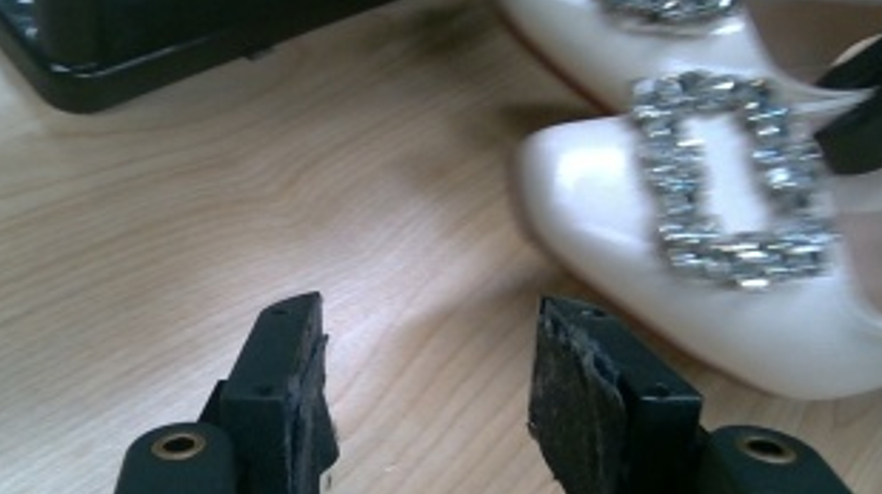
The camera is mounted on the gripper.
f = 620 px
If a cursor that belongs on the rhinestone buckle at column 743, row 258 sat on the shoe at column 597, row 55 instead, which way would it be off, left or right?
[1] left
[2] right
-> [1]
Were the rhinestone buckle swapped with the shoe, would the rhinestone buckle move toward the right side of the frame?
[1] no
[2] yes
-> [1]
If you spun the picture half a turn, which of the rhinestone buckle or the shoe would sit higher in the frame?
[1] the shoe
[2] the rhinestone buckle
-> [2]
